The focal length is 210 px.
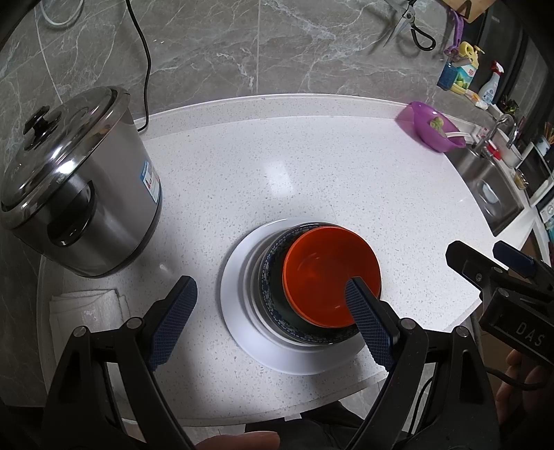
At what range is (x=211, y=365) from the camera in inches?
7.75

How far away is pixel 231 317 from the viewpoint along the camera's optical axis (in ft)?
0.723

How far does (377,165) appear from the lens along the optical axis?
1.269ft

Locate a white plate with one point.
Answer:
(236,297)

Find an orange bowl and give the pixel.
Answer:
(329, 273)

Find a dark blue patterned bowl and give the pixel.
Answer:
[273, 287]

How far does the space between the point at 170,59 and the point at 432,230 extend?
1.911 ft

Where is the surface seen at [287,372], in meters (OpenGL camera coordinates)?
(0.015, -0.165, -0.193)

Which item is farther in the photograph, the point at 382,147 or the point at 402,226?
the point at 382,147

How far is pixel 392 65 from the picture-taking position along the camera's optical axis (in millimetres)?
351

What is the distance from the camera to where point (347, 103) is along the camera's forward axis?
44.0 centimetres

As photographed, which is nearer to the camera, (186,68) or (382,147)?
(186,68)

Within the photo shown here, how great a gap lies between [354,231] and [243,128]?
0.309 meters

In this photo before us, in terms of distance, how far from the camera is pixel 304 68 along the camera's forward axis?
35.6 centimetres

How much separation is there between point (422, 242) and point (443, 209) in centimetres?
12.1

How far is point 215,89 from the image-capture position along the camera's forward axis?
1.194 feet

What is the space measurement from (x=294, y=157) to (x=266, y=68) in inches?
7.94

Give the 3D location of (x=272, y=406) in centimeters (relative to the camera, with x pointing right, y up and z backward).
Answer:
(-0.2, -20.3, -17.1)

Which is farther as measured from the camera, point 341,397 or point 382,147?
point 382,147

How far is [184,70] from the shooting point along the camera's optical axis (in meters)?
0.307

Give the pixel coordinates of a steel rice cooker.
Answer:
(72, 180)

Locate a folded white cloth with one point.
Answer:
[86,308]
